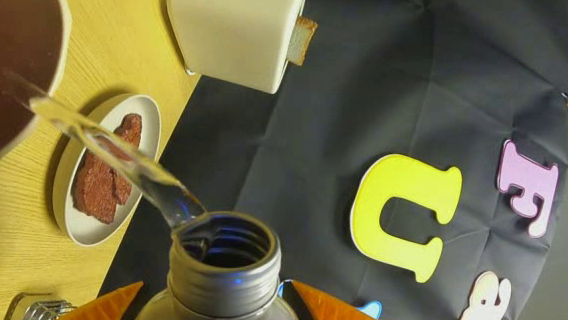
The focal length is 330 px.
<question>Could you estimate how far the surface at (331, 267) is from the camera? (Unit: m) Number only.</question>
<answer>0.693</answer>
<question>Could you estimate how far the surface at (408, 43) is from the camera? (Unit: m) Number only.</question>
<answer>0.873</answer>
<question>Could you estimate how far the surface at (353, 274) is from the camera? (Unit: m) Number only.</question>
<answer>0.700</answer>
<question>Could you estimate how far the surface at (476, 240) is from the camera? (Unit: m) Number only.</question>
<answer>0.799</answer>
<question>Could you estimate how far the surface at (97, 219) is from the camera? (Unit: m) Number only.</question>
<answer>0.350</answer>
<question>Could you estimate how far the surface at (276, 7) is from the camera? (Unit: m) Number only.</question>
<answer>0.344</answer>
